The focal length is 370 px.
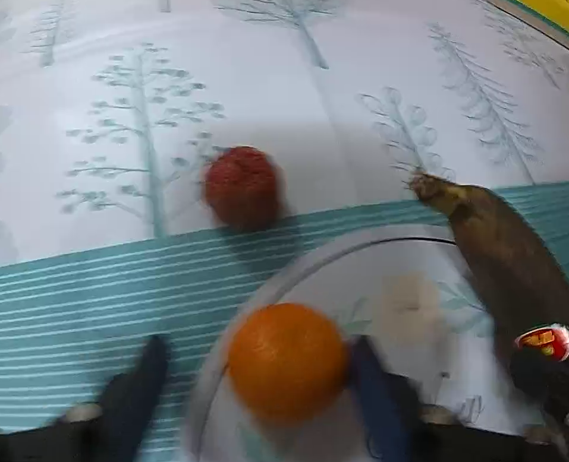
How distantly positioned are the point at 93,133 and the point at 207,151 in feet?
0.196

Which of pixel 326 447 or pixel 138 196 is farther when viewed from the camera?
pixel 138 196

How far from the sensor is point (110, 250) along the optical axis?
0.449ft

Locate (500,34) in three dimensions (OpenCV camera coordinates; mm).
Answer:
(195, -176, 250)

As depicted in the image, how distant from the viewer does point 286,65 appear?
0.189 meters

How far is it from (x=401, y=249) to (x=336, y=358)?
2.67 inches

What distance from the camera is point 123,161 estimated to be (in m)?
0.153

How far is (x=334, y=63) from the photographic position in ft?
0.637

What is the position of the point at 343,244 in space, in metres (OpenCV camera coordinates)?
(0.025, 0.006, 0.150)

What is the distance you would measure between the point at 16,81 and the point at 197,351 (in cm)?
19.8

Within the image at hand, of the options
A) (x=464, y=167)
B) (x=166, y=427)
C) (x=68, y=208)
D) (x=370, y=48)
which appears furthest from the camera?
(x=370, y=48)

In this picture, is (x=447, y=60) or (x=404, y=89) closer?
(x=404, y=89)

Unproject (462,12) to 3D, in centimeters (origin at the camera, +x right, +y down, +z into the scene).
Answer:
(16.0, -19.2, 25.2)

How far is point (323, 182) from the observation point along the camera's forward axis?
0.161 m

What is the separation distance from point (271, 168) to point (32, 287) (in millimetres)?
110

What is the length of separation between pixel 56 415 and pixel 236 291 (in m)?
0.089

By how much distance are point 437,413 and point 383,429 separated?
0.047 feet

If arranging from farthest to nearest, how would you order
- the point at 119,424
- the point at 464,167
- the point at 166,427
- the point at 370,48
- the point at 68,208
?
the point at 370,48 → the point at 464,167 → the point at 68,208 → the point at 166,427 → the point at 119,424

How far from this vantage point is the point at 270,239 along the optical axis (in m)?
0.147

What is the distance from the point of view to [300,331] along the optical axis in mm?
102

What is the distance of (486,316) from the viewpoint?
0.479 ft

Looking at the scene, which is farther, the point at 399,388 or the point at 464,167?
the point at 464,167

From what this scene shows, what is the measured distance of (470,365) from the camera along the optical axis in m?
0.137
